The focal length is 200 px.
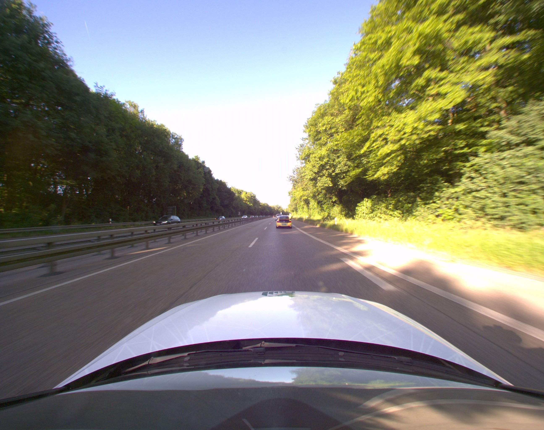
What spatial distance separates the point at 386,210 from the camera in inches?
682

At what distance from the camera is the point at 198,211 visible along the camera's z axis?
2403 inches

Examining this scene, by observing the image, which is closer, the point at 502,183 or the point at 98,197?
the point at 502,183

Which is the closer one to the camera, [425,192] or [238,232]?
[425,192]

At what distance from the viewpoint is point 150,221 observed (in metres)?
33.4

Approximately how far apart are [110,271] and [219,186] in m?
73.8

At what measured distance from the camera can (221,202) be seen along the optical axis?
3015 inches

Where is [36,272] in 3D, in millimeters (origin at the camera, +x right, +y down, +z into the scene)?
(-7190, 1730, 6126)

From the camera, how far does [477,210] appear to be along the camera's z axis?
998cm

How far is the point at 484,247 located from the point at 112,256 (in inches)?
492

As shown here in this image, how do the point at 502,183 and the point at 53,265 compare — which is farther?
the point at 502,183

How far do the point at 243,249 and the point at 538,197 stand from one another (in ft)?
38.2

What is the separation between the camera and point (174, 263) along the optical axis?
6.46 metres

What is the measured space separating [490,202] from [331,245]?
7.28 m

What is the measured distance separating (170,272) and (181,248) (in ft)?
13.3

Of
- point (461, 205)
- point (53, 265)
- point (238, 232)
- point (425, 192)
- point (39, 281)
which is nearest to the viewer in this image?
point (39, 281)

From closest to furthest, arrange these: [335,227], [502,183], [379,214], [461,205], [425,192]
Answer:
[502,183], [461,205], [425,192], [379,214], [335,227]

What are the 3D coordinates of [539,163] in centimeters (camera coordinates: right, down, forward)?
(961, -181, 743)

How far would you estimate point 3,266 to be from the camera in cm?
433

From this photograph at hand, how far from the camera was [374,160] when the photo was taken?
43.5ft

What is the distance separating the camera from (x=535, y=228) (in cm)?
742

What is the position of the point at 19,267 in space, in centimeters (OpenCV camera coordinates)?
(-580, 120, 460)

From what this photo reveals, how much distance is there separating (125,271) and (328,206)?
33.0 meters
